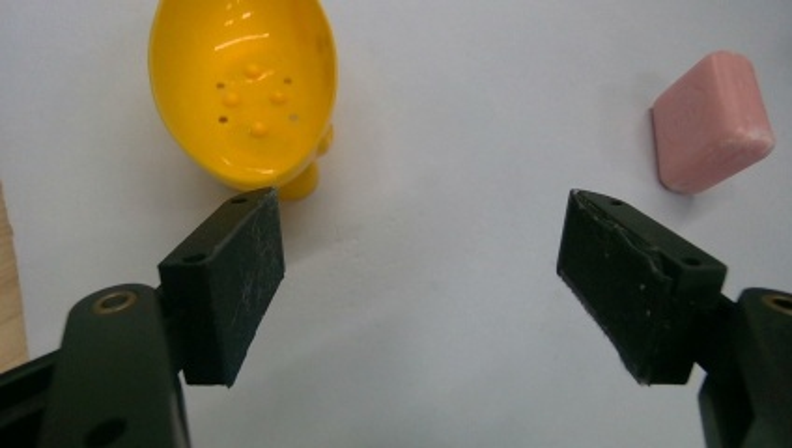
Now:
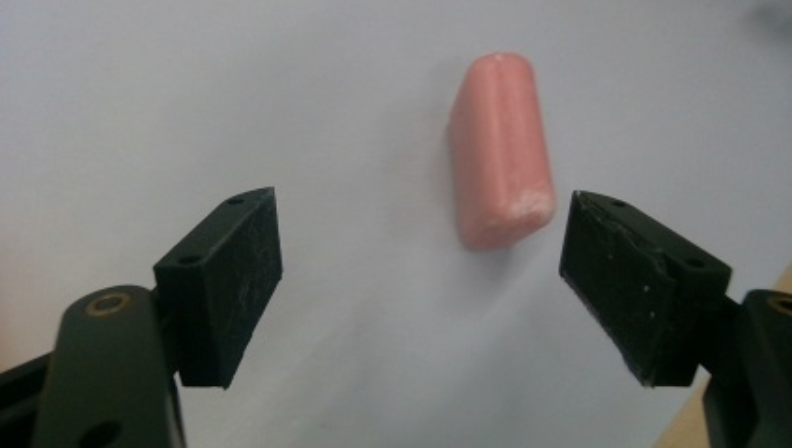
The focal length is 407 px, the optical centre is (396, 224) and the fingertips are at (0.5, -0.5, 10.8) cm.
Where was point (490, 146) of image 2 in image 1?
[727, 97]
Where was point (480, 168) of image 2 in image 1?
[717, 110]
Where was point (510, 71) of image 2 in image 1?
[738, 64]
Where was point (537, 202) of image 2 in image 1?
[764, 135]
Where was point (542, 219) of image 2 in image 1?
[766, 149]
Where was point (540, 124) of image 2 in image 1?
[760, 98]
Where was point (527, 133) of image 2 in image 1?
[754, 97]
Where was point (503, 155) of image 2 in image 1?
[738, 102]
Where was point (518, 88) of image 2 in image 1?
[745, 73]
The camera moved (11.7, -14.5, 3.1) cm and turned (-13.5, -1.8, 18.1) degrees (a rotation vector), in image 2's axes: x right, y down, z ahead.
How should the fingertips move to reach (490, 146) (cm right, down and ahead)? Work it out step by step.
Match in image 1: (727, 97)
Lens distortion: small
Corrected for the turn = (727, 97) rotated by (13.5, 1.8, -18.1) degrees = (718, -146)
Shift in y = -146 - 146 = -292 px
Pixels from centre = -146 - 224 = -370 px
Depth = (focal length * move down - pixels from centre * move ahead) / shift = (407 * (-14.5) - (-370) * 3.1) / (-292) = (-5901.5 - (-1147)) / (-292) = -4754.5 / (-292) = 16.3 cm
Right of the camera = (x - centre x) * depth / focal length = (490 - 396) * 16.3 / 407 = 3.8 cm
Down from the camera = (y - centre y) * depth / focal length = (146 - 224) * 16.3 / 407 = -3.1 cm
From the fingertips = (right, down, depth) - fingertips = (3.8, -3.1, 16.3) - (0.5, -0.5, 10.8) = (3.3, -2.6, 5.5) cm
Would the fingertips close on that exact spot? no
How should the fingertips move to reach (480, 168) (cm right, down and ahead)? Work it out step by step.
Match in image 1: (717, 110)
Lens distortion: small
Corrected for the turn = (717, 110) rotated by (13.5, 1.8, -18.1) degrees = (708, -124)
Shift in y = -124 - 168 = -292 px
Pixels from centre = -124 - 224 = -348 px
Depth = (focal length * move down - pixels from centre * move ahead) / shift = (407 * (-14.5) - (-348) * 3.1) / (-292) = (-5901.5 - (-1078.8)) / (-292) = -4822.7 / (-292) = 16.5 cm
Right of the camera = (x - centre x) * depth / focal length = (480 - 396) * 16.5 / 407 = 3.4 cm
Down from the camera = (y - centre y) * depth / focal length = (168 - 224) * 16.5 / 407 = -2.3 cm
From the fingertips = (right, down, depth) - fingertips = (3.4, -2.3, 16.5) - (0.5, -0.5, 10.8) = (2.9, -1.8, 5.7) cm
Would the fingertips close on that exact spot? no
